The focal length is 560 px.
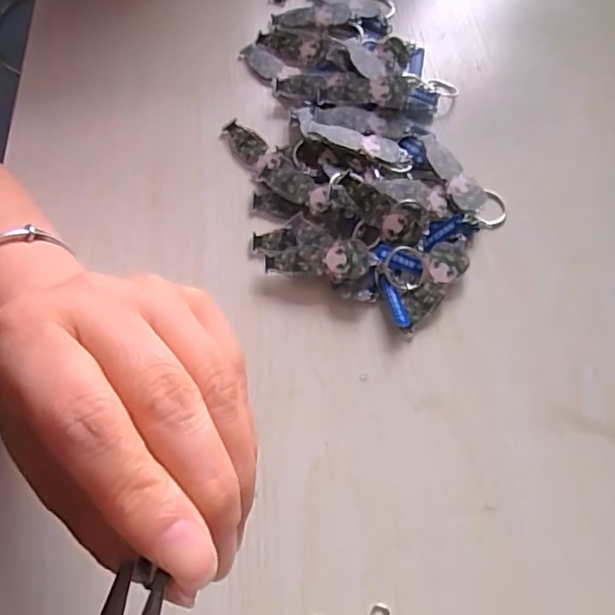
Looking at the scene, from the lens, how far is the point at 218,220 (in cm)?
33.3

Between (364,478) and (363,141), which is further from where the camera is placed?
(363,141)

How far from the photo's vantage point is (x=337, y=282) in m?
0.315

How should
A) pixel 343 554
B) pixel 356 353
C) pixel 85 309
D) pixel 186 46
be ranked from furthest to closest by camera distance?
1. pixel 186 46
2. pixel 356 353
3. pixel 343 554
4. pixel 85 309

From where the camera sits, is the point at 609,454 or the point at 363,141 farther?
the point at 363,141

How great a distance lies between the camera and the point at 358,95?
350mm

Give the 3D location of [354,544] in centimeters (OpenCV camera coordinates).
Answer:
(2.1, 10.6, 28.0)

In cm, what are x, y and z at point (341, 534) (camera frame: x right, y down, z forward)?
(1.5, 10.2, 28.1)

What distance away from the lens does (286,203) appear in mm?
333

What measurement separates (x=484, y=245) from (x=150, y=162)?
21.9cm

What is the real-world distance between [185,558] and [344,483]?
164 mm

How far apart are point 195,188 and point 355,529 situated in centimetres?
21.0

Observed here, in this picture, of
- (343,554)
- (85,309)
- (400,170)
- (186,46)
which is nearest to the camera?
(85,309)

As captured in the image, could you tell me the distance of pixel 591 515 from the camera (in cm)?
29.0

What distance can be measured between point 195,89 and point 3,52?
1200mm

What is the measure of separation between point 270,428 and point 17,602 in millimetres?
132

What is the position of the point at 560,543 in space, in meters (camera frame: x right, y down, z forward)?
(0.117, 0.106, 0.285)

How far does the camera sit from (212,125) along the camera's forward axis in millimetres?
356

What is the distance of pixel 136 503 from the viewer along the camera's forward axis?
5.13 inches

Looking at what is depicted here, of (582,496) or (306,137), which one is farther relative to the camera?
(306,137)

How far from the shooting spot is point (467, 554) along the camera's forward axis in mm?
281

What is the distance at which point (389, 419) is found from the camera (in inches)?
11.72

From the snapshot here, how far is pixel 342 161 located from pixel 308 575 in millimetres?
219
